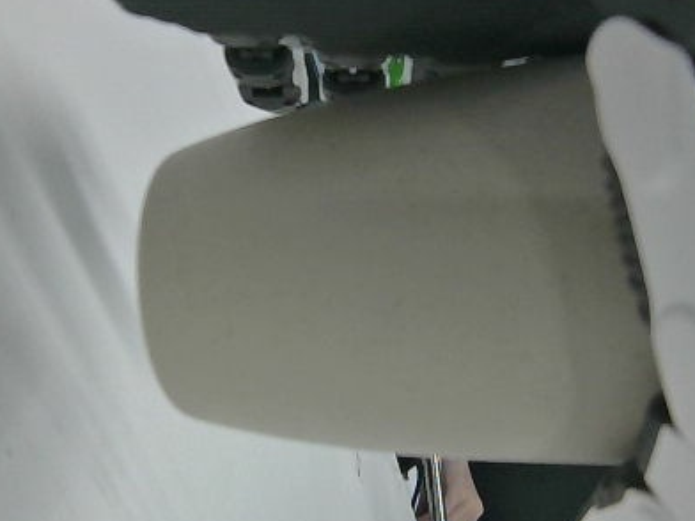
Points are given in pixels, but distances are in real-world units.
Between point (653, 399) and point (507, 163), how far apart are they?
34 mm

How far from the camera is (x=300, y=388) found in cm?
12.3

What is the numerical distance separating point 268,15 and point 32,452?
180 millimetres

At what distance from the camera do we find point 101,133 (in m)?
0.307

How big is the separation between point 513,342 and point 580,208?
0.063 ft

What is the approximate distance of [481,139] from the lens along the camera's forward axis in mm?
110

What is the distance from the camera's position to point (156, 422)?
0.307 meters

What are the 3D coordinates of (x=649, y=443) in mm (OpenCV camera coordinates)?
(35, 21, 95)

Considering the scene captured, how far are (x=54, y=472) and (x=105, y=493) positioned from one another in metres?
0.030

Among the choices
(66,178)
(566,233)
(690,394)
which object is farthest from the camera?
(66,178)

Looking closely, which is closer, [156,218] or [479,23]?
[479,23]

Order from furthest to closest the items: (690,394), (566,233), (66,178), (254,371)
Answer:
(66,178)
(254,371)
(566,233)
(690,394)

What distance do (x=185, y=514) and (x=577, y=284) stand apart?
0.252 meters

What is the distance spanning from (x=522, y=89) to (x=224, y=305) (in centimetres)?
5.5

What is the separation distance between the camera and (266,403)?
12.8cm

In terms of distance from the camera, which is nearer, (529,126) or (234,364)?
(529,126)

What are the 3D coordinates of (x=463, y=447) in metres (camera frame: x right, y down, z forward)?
(0.017, 0.027, 0.117)

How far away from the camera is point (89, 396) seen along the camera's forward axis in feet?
0.871

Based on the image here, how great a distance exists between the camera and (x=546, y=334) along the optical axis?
0.103 m

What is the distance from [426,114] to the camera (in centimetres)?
11.7

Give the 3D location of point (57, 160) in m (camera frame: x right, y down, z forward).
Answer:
(-0.096, -0.033, 0.273)

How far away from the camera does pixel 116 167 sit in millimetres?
313

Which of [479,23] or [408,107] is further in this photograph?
[408,107]
